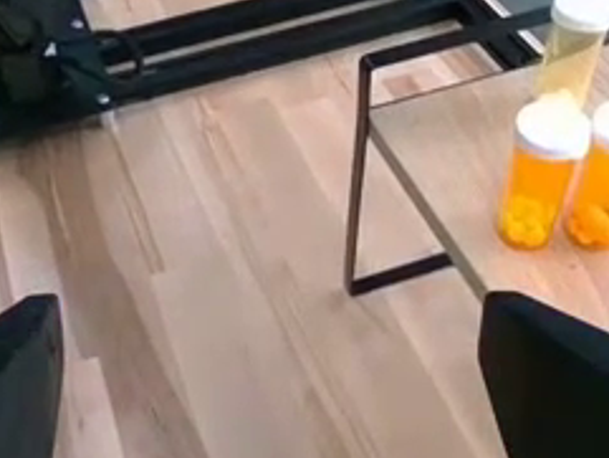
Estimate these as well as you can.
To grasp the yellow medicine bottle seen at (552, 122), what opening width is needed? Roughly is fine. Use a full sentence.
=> The yellow medicine bottle seen at (552, 122) is roughly 0.02 meters across.
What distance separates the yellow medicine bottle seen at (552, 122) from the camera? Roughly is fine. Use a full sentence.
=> The yellow medicine bottle seen at (552, 122) is at a depth of 0.30 meters.
